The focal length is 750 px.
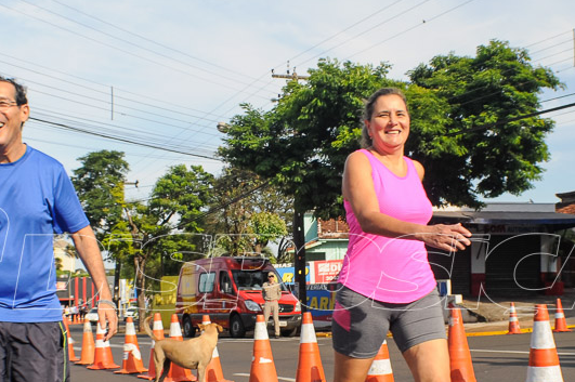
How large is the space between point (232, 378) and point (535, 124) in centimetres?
1874

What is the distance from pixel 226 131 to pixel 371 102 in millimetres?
22438

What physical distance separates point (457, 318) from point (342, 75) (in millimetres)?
19350

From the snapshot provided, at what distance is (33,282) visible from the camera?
3.39 m

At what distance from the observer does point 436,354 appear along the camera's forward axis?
3416mm

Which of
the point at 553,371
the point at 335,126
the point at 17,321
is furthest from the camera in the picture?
the point at 335,126

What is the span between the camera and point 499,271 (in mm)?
12833

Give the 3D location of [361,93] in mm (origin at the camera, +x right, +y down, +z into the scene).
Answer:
(2336, -3075, 23826)

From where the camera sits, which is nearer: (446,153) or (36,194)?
(36,194)

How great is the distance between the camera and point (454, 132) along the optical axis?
24.9 metres

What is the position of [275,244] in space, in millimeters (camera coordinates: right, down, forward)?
(-468, 2118, 29704)

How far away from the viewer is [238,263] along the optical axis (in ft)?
72.1

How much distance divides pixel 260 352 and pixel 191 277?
13519 mm

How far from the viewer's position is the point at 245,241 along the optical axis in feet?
91.6

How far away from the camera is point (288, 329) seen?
2225cm

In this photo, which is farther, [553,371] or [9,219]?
[553,371]

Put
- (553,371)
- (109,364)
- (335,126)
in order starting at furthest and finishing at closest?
(335,126), (109,364), (553,371)

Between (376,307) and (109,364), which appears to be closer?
(376,307)

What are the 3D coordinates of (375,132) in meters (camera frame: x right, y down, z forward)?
(0.43, -0.29, 3.70)

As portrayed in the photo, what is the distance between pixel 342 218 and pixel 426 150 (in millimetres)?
7120

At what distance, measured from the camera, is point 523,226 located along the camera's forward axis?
1722 cm

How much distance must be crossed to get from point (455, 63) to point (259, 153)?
27.9ft

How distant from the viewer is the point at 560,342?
39.6ft
